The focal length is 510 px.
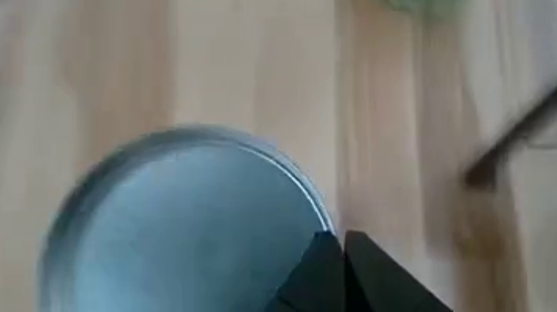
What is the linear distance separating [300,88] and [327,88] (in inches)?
0.61

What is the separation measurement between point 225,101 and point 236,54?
3.2cm

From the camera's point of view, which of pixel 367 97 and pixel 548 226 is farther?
pixel 367 97

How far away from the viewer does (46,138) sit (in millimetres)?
280

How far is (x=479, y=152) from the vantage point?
0.28m

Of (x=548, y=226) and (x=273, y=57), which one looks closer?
(x=548, y=226)

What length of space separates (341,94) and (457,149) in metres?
0.07

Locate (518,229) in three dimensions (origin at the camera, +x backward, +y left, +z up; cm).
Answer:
(-22.1, -10.6, -3.2)

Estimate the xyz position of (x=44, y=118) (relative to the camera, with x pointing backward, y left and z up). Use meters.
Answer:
(-0.284, 0.131, 0.021)

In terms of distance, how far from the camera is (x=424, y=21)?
315mm

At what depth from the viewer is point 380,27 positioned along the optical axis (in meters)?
0.31

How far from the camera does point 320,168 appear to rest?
278 mm

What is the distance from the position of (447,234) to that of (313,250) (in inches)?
7.55

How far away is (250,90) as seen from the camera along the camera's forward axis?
294mm

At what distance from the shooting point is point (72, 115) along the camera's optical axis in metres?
0.28

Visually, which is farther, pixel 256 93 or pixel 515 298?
pixel 256 93

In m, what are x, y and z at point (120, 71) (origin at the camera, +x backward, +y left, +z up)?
(-0.296, 0.092, 0.049)

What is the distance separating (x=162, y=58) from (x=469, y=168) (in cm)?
18.4

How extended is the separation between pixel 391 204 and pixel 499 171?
5.8cm

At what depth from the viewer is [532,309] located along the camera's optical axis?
0.681 feet

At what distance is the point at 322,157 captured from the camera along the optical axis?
0.919 ft
